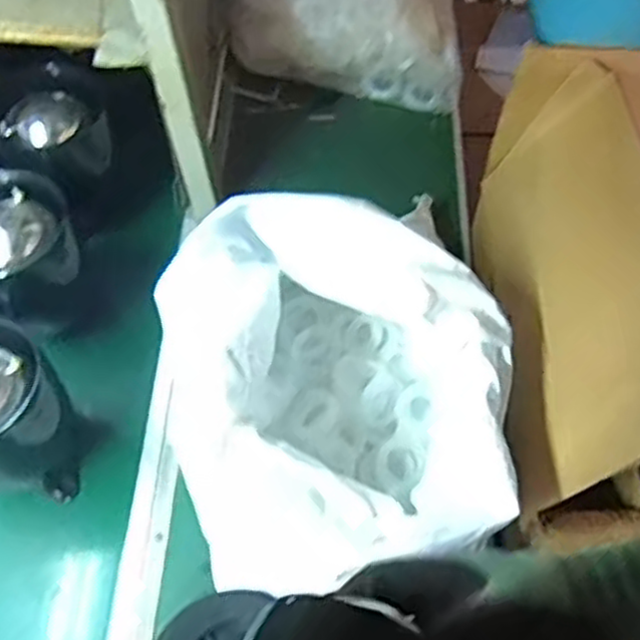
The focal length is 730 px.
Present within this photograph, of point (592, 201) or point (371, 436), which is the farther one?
point (371, 436)

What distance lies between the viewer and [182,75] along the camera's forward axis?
0.74 meters

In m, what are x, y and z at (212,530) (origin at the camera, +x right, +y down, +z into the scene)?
(-0.089, 0.177, 0.655)

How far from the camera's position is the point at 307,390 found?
2.739ft

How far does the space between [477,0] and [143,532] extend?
132.5 centimetres

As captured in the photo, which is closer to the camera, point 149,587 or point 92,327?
point 149,587

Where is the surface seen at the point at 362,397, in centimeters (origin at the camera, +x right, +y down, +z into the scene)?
(4.9, 8.6, 82.5)

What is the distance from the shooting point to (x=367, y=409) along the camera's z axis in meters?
0.82

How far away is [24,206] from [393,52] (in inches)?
21.49

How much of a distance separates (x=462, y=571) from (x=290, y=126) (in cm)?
81.4

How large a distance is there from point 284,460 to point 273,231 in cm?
22.7

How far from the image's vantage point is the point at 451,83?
106.7cm

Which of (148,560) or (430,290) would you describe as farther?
(148,560)

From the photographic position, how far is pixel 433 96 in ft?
3.49

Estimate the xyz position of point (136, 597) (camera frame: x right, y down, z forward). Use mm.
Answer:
(-172, 265, 755)

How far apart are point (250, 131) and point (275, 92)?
0.07 m

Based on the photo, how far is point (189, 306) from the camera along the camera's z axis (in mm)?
741

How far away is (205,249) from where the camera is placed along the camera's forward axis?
75.1 centimetres

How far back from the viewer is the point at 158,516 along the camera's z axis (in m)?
0.80

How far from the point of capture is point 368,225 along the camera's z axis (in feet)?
2.28

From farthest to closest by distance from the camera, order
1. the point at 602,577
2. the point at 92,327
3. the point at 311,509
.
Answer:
the point at 92,327 → the point at 311,509 → the point at 602,577

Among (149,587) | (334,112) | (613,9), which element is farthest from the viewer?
(613,9)

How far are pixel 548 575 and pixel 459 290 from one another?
34.5 cm
